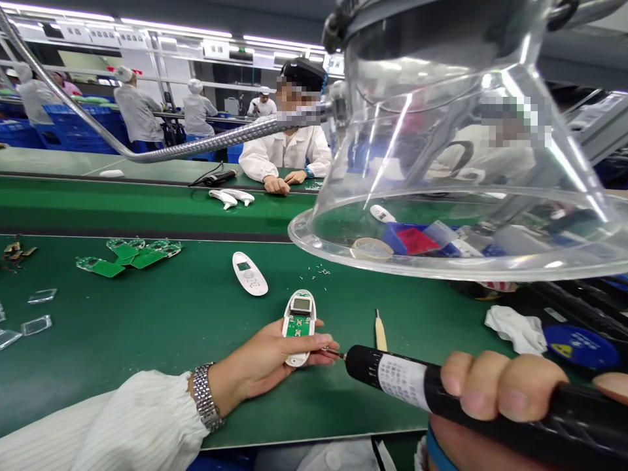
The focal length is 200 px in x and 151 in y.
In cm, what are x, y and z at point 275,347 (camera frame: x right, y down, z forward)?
(-3.9, 14.9, 20.1)

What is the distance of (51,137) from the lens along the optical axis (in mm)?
2076

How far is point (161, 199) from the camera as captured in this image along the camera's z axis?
53.2cm

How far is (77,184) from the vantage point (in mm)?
463

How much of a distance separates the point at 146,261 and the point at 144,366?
0.664 feet

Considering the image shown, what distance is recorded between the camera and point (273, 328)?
9.39 inches

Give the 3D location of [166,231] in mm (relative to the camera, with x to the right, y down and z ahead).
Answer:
(-321, -12, 398)

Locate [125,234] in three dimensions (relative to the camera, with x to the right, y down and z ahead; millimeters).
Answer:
(-382, -4, 357)

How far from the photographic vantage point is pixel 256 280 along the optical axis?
1.116ft

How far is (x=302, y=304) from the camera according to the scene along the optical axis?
0.275 m

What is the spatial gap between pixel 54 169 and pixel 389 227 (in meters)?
1.077

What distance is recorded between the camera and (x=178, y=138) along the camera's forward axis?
3210mm

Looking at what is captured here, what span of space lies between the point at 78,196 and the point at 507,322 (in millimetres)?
945

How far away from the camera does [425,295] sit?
40.2 centimetres

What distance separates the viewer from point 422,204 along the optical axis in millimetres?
856
